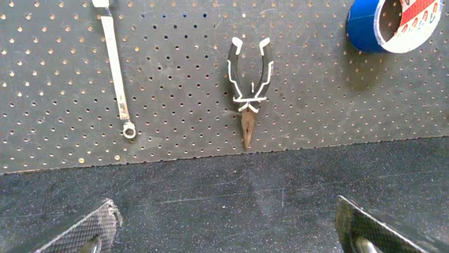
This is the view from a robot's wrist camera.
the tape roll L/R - Right
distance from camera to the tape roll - 33.2 cm
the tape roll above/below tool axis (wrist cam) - Up: 5.9 cm
